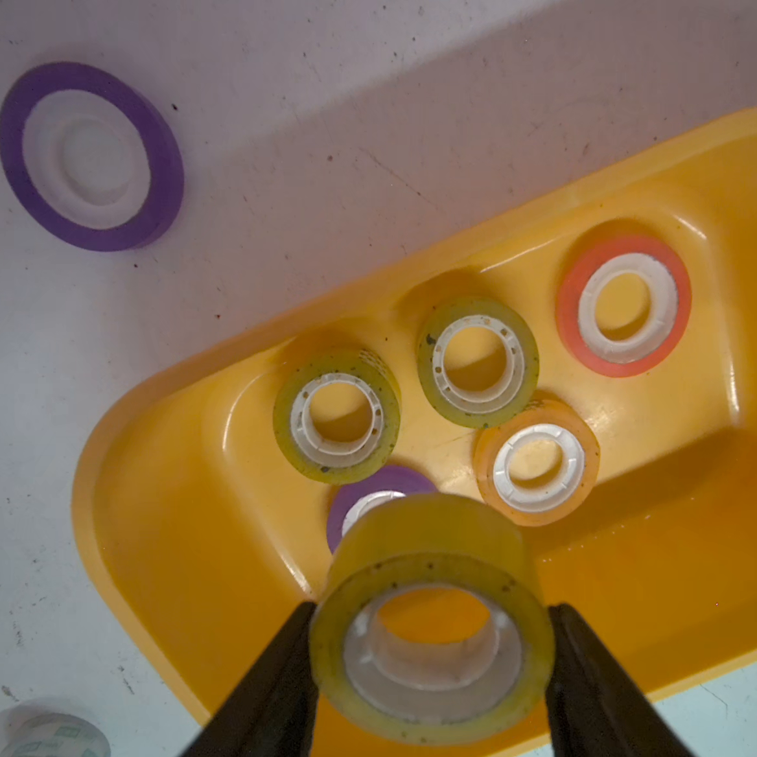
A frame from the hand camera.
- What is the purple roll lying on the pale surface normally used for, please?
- It looks like a roll of tape, which is normally used for sticking, sealing or marking things.
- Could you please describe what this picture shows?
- A gripper with dark fingers holds a roll of tape above a yellow-orange tray containing several colourful tape rolls, with another purple roll lying on the pale surface outside it.
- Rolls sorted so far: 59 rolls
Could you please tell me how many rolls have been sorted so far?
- So far, 59 rolls have been sorted.
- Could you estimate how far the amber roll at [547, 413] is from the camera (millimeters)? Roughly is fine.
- The estimated depth of the amber roll at [547, 413] from the camera is 179 millimeters.
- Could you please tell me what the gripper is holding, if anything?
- A yellowish roll of tape
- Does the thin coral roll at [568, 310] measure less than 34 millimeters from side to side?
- No
